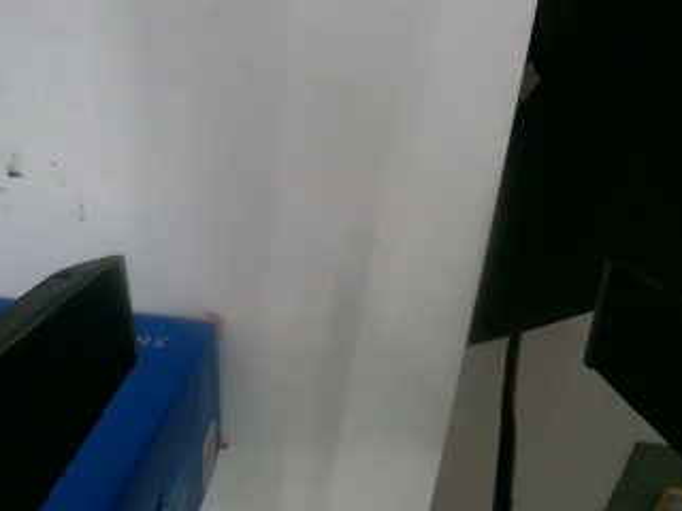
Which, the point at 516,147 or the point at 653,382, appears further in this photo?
the point at 516,147

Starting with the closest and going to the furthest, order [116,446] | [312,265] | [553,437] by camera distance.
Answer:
[116,446] < [312,265] < [553,437]

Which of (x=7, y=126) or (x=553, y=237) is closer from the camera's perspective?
(x=7, y=126)

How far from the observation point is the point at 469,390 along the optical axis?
1.013 metres

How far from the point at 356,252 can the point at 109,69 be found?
15.5 cm

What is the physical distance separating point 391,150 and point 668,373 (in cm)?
17.2

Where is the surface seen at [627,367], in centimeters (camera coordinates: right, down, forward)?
(5.3, 2.1, 8.9)

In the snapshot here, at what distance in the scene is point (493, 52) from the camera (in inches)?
8.55

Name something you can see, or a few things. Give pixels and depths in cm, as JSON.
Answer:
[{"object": "box", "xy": [169, 424], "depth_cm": 19.9}]

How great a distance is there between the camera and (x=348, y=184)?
0.240m

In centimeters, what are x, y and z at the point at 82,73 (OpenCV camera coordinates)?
(-12.9, -9.1, 22.2)

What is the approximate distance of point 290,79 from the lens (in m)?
0.222

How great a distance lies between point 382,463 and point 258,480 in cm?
8.5

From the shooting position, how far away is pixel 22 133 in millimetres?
232

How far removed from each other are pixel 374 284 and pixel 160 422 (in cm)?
12.9

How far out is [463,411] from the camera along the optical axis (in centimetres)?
103.5

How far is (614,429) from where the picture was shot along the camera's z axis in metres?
1.074

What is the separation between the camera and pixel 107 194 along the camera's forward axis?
0.798 ft
